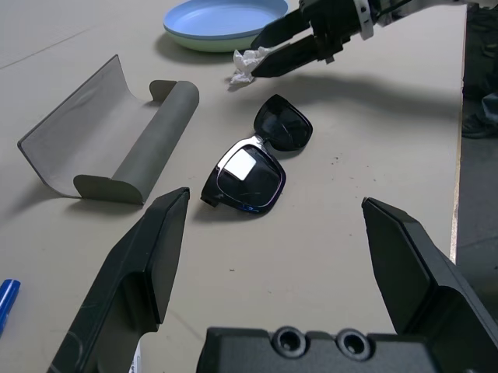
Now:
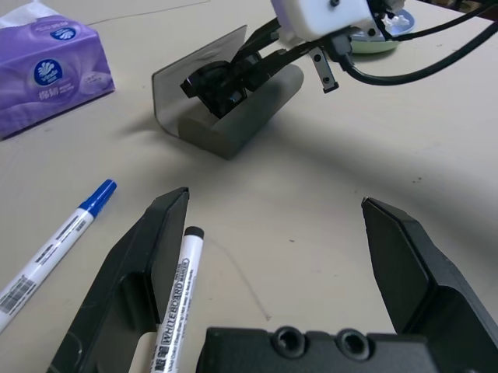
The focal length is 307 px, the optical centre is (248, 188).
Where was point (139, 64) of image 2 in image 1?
[12, 126]
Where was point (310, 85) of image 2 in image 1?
[208, 97]
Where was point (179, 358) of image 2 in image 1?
out of view
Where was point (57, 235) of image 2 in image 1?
out of view
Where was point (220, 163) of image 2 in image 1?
[137, 211]
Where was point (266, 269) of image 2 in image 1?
[218, 311]
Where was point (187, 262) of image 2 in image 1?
hidden
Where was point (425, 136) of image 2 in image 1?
[328, 116]
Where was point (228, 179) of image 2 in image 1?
hidden
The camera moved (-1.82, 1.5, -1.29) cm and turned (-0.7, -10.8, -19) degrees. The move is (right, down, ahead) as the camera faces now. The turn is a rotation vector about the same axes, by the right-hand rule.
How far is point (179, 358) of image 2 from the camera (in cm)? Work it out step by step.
Same point in image 1: out of view, so can't triangulate
Depth ≈ 16.1 cm
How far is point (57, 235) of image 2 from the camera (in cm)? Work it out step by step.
Same point in image 1: out of view, so can't triangulate
Depth ≈ 19.4 cm
